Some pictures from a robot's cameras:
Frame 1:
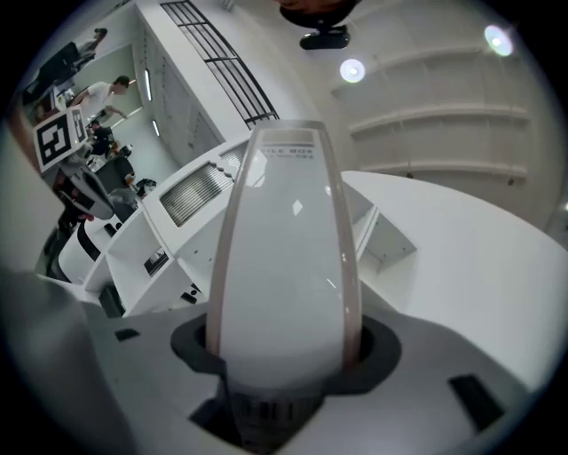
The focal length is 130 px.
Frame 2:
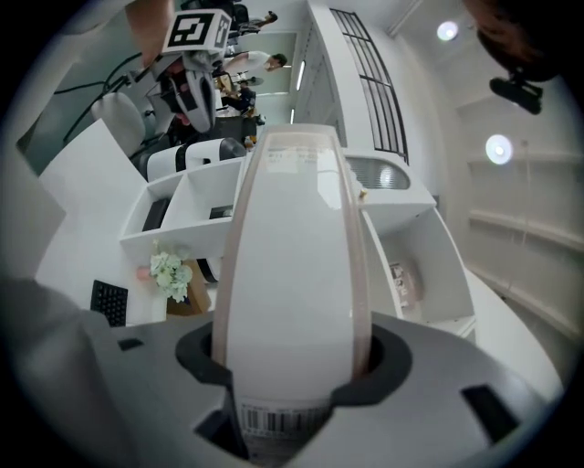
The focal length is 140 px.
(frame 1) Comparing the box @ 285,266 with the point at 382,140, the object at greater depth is the point at 382,140.
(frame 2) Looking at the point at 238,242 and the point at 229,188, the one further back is the point at 229,188.
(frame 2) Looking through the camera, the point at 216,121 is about 1.200 meters away.
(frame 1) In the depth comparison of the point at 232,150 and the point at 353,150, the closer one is the point at 232,150.
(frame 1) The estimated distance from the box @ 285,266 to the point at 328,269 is 0.023 meters.
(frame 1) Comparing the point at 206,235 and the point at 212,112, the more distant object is the point at 212,112.
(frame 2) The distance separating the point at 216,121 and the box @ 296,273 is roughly 1.943 meters.
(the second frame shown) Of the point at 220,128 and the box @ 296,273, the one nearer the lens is the box @ 296,273.
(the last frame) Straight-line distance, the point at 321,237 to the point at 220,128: 1.925 meters.
